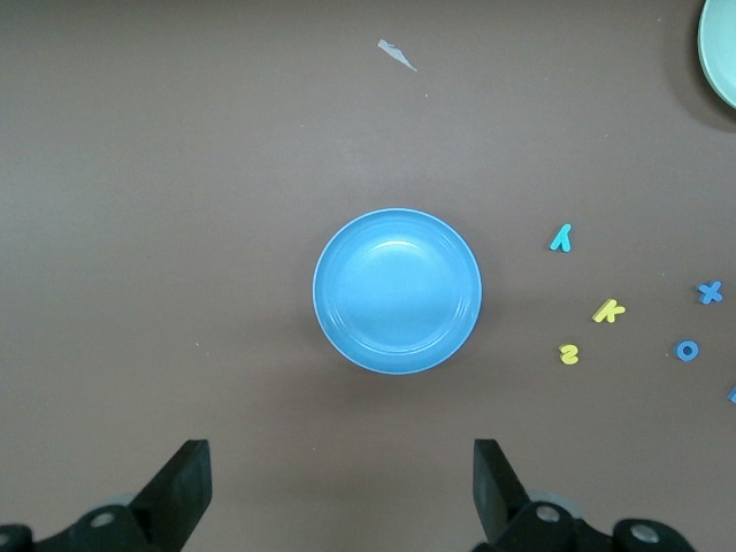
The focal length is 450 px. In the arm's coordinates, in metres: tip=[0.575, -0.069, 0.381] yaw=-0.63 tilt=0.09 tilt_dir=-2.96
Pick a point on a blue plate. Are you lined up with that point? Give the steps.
Blue plate: at (397, 276)
Going straight down, the gripper lands at: (383, 283)
Offset right in the picture ≈ 0.017 m
Offset up in the picture ≈ 0.009 m
Picture right, in the arm's axes = (cos(yaw), sin(yaw)) = (cos(-0.63), sin(-0.63)) = (0.808, -0.589)
Picture up, in the arm's axes = (-sin(yaw), cos(yaw)) = (0.589, 0.808)
Move = offset right · picture right + offset up · picture up = 0.017 · (0.808, -0.589) + 0.009 · (0.589, 0.808) = (0.019, -0.003) m
Target = tip + move = (0.575, -0.069) + (0.019, -0.003) = (0.594, -0.072) m
Distance to move = √(0.019² + (-0.003)²) = 0.019 m
Lined up (within 0.02 m)? 0.019 < 0.02, so yes
